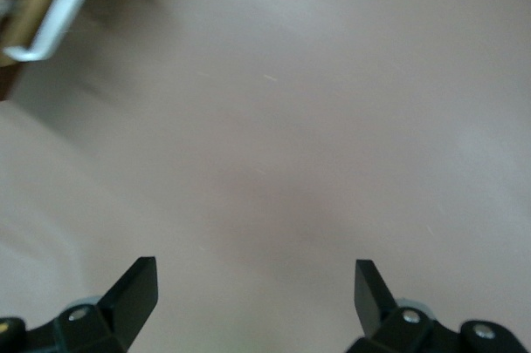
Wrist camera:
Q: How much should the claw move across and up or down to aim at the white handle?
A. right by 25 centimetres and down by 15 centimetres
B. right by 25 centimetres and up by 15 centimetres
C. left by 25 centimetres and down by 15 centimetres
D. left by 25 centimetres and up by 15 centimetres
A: D. left by 25 centimetres and up by 15 centimetres
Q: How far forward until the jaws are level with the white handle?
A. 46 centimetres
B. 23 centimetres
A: B. 23 centimetres
